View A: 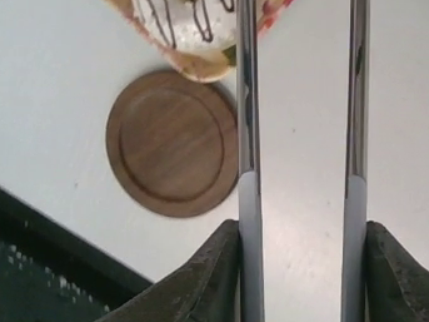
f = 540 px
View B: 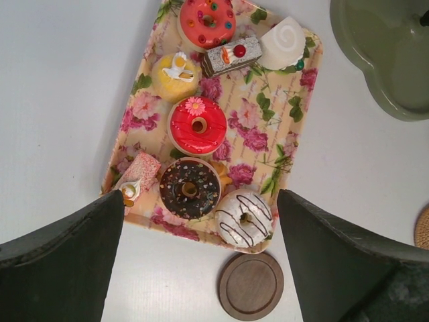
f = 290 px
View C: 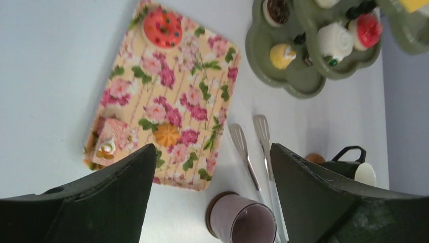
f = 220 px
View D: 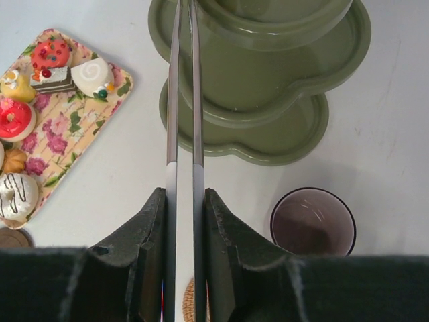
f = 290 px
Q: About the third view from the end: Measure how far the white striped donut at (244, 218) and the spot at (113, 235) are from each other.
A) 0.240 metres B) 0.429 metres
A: A) 0.240 metres
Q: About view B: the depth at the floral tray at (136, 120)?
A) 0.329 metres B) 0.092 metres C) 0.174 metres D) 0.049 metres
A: A) 0.329 metres
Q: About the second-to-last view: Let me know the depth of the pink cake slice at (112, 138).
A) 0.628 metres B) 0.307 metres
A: B) 0.307 metres
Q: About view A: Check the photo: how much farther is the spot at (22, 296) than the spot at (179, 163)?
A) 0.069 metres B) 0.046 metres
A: A) 0.069 metres
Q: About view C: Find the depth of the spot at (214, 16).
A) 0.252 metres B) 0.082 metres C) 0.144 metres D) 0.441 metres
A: D) 0.441 metres
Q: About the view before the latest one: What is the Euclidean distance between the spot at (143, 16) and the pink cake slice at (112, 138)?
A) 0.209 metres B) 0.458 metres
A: A) 0.209 metres
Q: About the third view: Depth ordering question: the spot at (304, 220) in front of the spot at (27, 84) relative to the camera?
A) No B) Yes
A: B) Yes
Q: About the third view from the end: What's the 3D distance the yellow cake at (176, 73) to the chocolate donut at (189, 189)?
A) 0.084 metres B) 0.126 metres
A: B) 0.126 metres
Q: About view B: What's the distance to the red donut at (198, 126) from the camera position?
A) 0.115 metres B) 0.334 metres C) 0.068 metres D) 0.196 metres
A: B) 0.334 metres
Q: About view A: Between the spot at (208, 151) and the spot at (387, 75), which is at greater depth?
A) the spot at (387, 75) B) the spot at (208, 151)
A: B) the spot at (208, 151)
